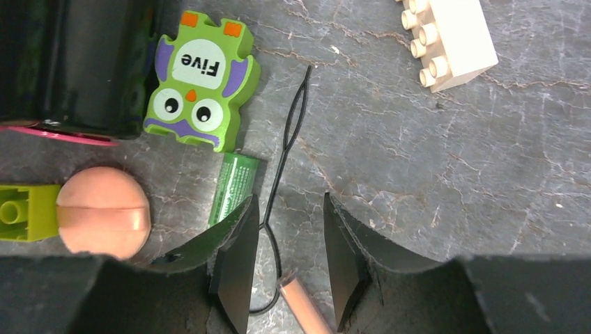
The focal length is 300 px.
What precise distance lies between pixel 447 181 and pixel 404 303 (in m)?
0.13

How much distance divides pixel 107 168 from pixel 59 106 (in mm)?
64

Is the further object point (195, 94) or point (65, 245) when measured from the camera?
point (65, 245)

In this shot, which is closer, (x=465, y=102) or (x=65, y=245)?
(x=465, y=102)

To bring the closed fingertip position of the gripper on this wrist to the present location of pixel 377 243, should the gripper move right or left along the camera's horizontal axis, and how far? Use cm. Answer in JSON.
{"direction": "right", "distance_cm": 2.6}

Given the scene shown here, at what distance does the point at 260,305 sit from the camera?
174 mm

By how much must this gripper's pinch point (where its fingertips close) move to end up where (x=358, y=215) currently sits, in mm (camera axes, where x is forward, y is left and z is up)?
(17, -37, -9)

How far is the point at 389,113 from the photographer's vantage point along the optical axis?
0.539ft

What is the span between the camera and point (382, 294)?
0.05 metres

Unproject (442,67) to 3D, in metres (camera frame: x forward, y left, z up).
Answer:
(0.134, -0.067, 0.045)

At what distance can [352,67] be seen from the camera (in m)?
0.17

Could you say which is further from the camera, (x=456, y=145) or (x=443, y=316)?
(x=456, y=145)

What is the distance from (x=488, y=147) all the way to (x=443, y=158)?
0.076 feet

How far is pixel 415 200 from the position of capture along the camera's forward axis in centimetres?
16.3

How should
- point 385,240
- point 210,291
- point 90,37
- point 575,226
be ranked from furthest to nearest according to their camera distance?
point 575,226, point 90,37, point 385,240, point 210,291

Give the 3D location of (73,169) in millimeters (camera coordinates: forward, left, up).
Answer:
(190, 140, -1)

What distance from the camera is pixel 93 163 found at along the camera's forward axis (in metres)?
0.19

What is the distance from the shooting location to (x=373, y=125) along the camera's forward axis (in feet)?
0.54

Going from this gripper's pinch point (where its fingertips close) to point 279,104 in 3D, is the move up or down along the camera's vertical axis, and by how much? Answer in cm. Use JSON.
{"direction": "up", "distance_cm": 5.3}

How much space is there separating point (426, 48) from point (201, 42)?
0.12 meters

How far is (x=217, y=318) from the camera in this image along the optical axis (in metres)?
0.07

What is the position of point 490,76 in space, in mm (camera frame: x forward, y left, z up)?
(158, -104, 48)

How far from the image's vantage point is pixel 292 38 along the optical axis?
0.17 meters

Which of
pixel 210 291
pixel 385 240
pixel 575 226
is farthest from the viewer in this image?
pixel 575 226

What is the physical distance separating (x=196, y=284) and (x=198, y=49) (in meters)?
0.14

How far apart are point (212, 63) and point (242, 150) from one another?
50 mm

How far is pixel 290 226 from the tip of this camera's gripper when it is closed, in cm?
2.8
